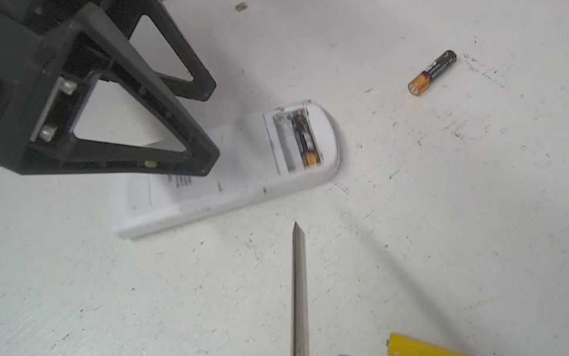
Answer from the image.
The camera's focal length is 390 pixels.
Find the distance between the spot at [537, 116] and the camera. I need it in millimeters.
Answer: 257
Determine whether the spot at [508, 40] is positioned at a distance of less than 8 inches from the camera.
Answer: No.
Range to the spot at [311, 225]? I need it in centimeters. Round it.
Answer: 24
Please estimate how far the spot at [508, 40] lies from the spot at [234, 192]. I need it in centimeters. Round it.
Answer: 23
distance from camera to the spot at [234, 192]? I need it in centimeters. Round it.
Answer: 24
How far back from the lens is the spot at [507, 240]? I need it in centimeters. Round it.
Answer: 22
